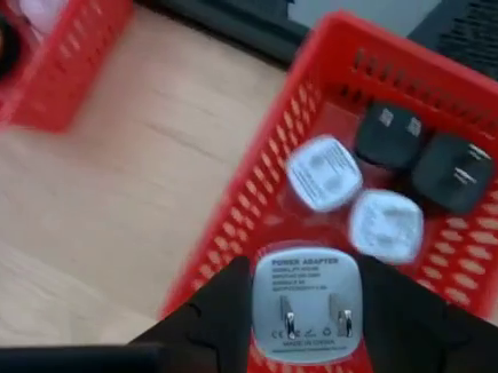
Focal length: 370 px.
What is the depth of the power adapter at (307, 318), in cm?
9.2
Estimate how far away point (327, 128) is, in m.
0.202
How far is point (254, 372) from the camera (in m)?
0.144
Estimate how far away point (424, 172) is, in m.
0.161
